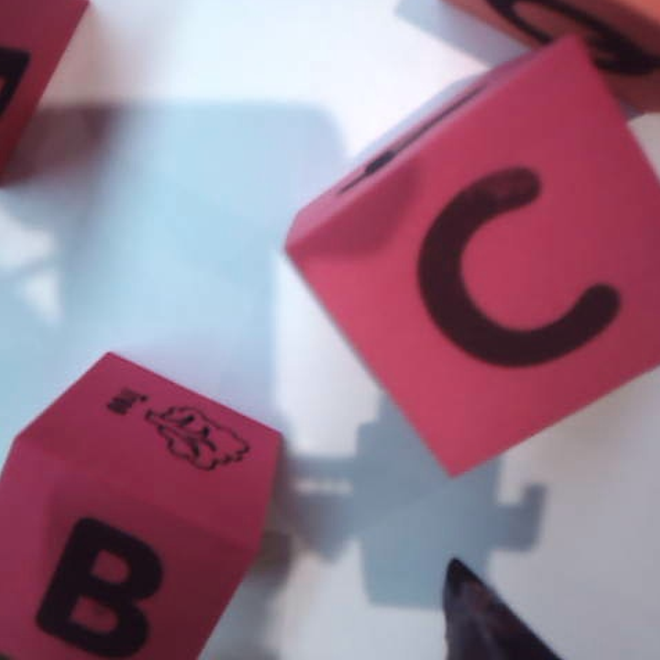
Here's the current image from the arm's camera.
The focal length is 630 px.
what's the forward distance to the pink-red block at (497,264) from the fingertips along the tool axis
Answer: That'd be 24 mm.
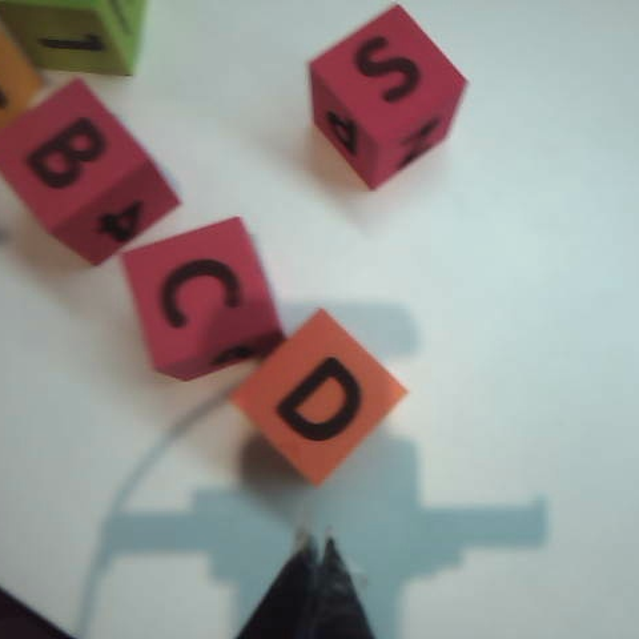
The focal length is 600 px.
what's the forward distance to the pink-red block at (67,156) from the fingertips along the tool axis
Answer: That'd be 183 mm.
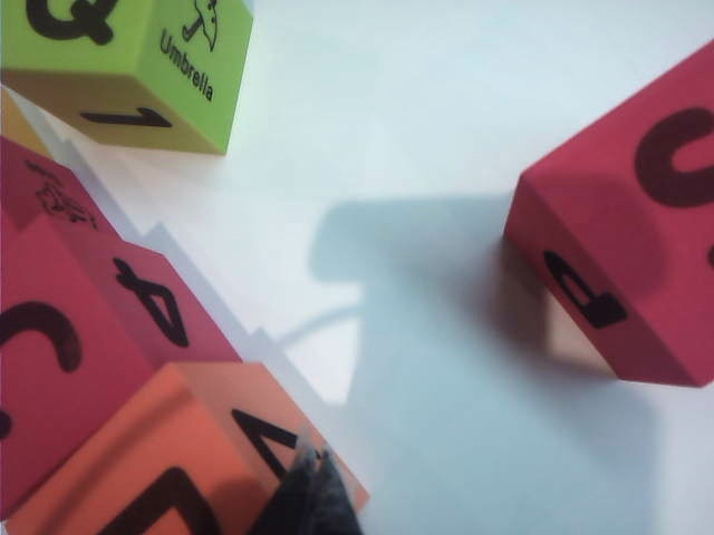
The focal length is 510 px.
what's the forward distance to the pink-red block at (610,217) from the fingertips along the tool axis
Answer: That'd be 24 mm.
